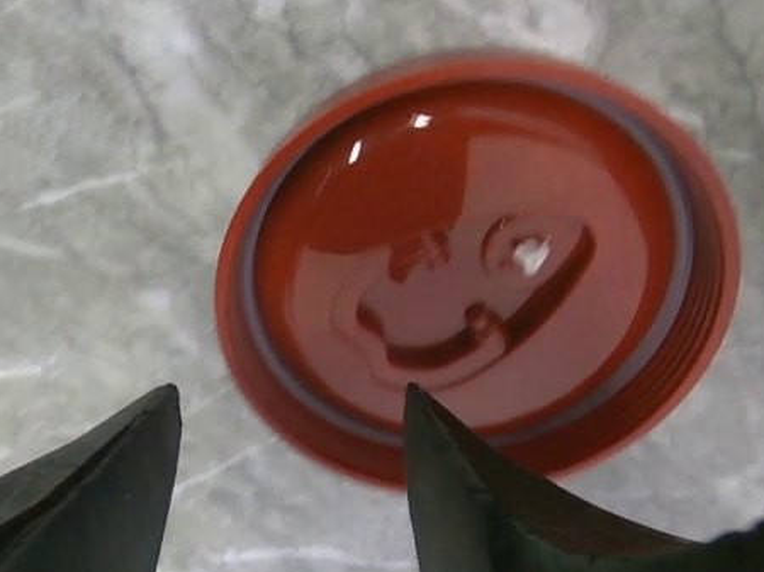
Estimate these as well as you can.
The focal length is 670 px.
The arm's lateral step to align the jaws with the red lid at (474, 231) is 1.7 in to the right.
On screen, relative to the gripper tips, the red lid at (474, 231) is higher.
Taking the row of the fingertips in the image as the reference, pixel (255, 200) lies above it.
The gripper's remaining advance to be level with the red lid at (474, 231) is 1.4 in.
